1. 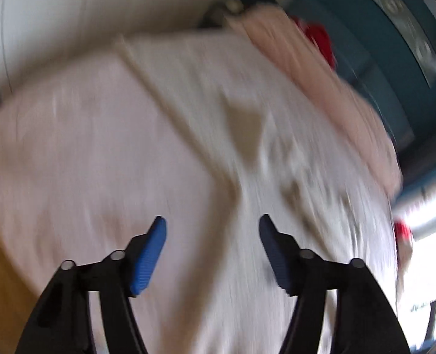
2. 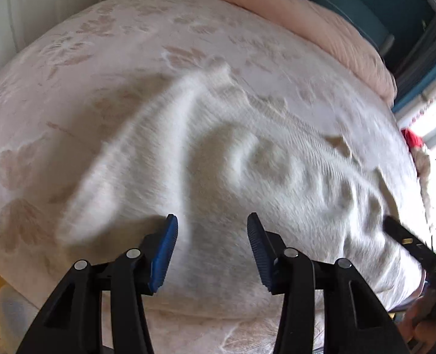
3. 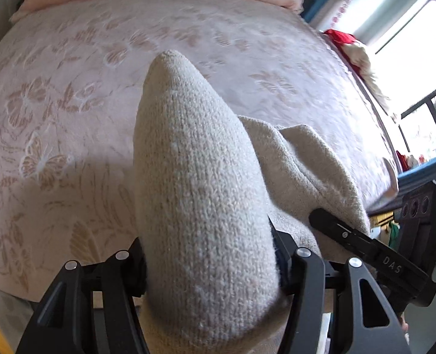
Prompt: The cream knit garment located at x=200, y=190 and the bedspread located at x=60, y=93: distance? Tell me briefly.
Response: Looks like 0.380m.

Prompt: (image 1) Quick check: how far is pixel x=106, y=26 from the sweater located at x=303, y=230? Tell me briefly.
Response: Straight line: 1.204m.

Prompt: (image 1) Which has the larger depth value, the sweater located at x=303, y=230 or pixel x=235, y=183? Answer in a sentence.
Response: It's the sweater located at x=303, y=230.

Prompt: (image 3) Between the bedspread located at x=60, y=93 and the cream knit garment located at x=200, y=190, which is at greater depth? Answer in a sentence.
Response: I'd go with the bedspread.

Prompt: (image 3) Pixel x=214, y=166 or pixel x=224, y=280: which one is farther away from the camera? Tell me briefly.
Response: pixel x=214, y=166

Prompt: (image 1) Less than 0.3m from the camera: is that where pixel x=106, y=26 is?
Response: nope

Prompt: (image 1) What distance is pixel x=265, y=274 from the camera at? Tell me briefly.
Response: Roughly 0.231m from the viewpoint.

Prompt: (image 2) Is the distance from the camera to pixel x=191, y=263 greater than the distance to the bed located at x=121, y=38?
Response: nope

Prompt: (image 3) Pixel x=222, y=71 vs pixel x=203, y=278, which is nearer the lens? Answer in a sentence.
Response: It looks like pixel x=203, y=278 is nearer.

